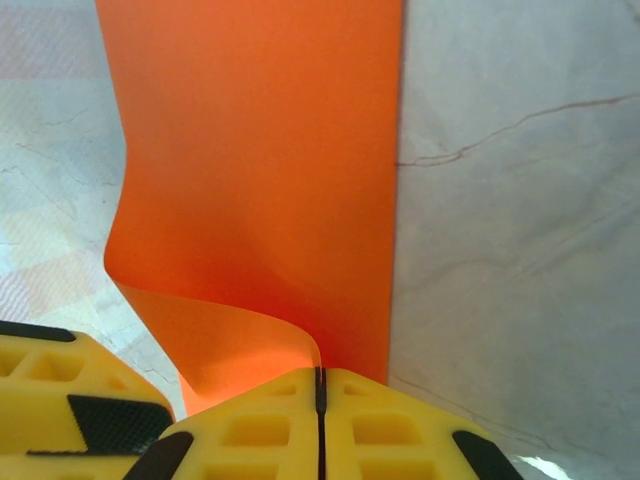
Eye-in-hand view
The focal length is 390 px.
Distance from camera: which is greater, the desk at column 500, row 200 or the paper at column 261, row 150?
the paper

